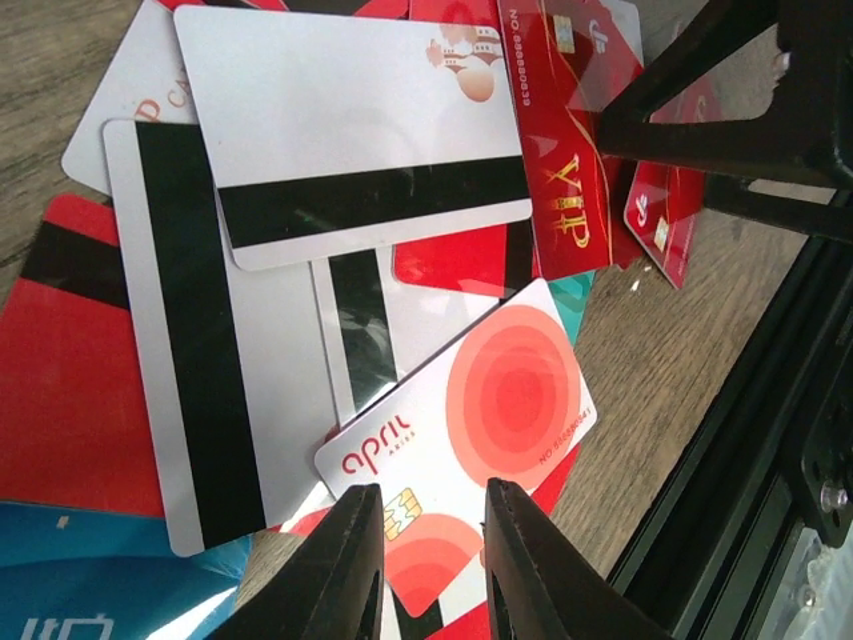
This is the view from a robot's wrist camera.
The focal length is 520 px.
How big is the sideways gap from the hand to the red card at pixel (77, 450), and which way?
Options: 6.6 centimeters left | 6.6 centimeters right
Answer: 6.6 centimeters left
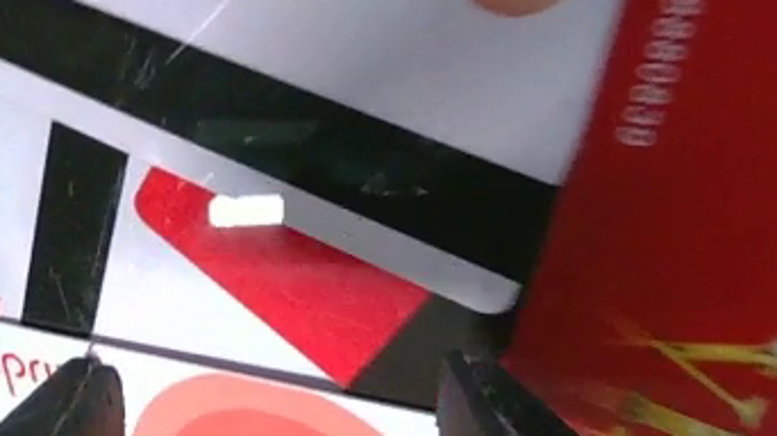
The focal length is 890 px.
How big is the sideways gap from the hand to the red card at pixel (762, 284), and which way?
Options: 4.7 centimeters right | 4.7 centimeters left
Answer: 4.7 centimeters right
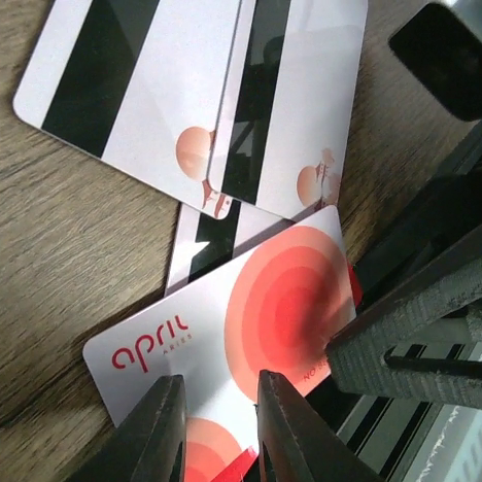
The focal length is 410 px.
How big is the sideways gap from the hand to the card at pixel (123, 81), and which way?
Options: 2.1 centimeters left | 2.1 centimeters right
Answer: 2.1 centimeters left
